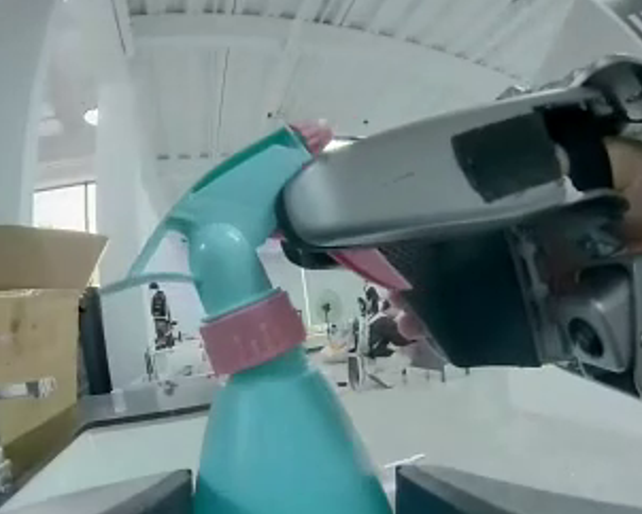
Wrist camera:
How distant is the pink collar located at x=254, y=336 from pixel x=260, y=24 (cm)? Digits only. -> 231.0
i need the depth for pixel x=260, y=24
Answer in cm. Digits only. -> 182.7
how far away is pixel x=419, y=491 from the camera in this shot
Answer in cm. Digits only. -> 8.2
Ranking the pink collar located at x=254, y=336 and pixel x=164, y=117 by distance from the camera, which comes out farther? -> pixel x=164, y=117
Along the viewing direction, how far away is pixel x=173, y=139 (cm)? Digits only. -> 291.9
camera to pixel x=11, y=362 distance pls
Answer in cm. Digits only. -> 36.6
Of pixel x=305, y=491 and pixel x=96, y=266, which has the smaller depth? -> pixel x=305, y=491
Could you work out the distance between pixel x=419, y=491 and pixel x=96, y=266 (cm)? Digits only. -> 93.1
